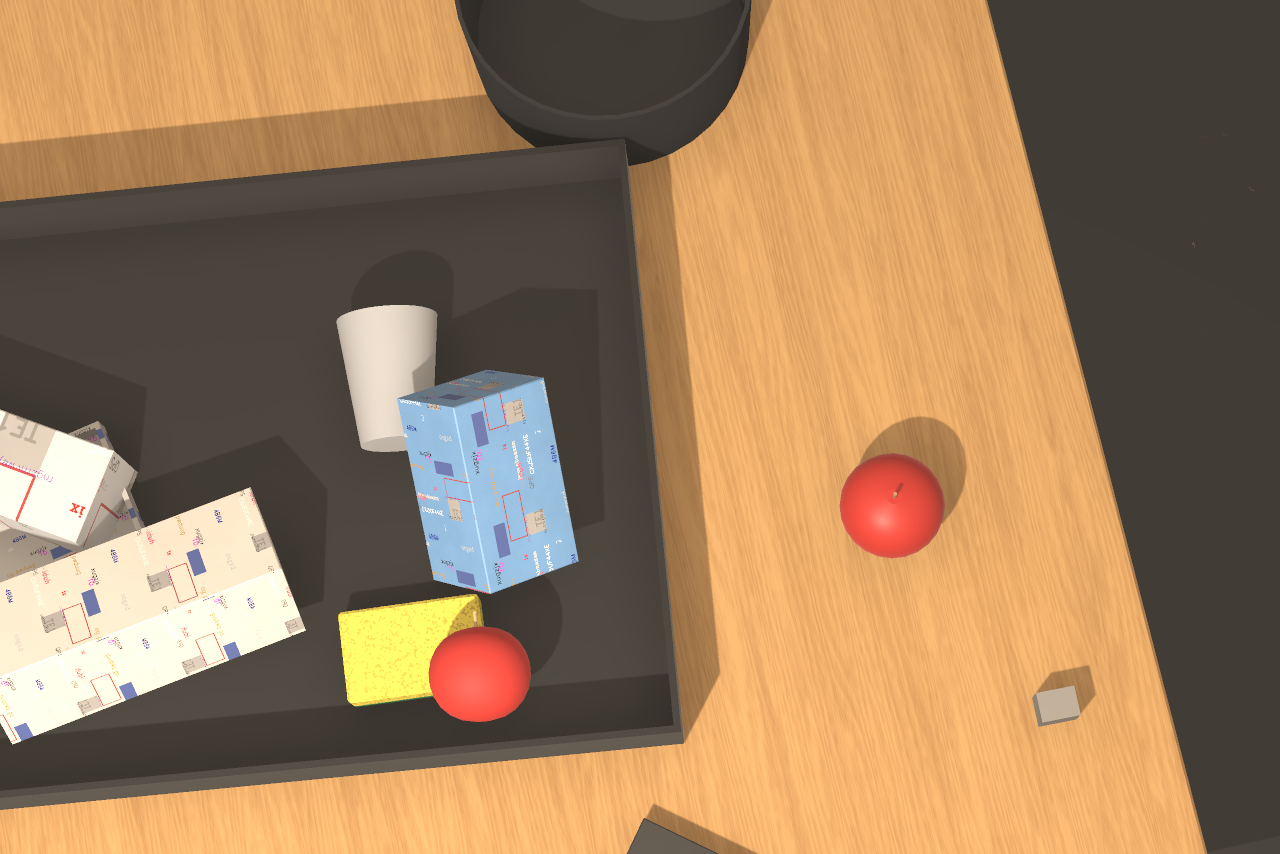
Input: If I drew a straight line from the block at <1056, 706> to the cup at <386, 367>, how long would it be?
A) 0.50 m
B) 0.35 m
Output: A)
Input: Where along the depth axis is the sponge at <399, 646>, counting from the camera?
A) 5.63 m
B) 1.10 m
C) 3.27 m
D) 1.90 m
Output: D)
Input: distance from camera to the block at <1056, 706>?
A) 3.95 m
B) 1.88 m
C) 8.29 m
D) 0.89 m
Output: B)
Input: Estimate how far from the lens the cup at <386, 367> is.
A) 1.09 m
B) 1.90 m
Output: B)
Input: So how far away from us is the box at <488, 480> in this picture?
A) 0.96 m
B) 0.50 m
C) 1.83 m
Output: C)
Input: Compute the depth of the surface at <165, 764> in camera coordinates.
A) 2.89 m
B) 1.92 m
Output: B)
